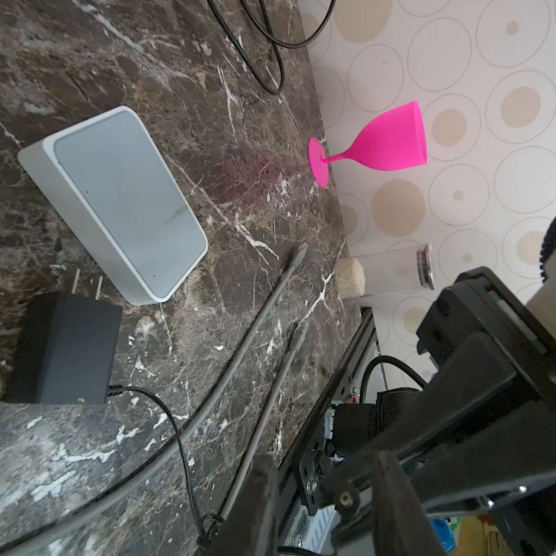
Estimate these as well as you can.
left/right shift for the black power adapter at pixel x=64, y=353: 5in left
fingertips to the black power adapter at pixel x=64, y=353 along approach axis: 3in
